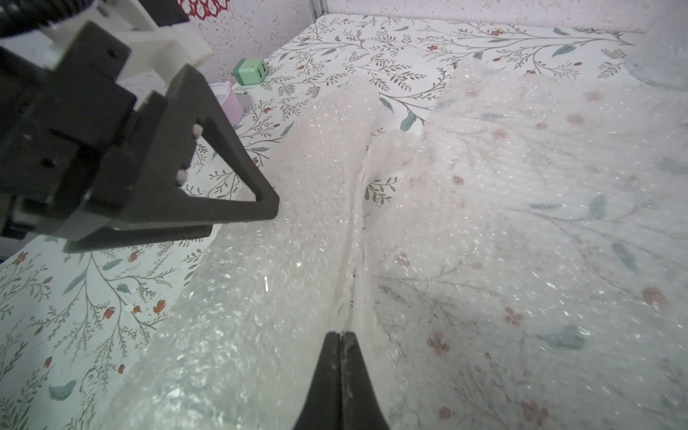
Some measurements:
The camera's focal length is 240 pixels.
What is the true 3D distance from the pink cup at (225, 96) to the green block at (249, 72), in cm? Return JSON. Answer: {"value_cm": 7.3}
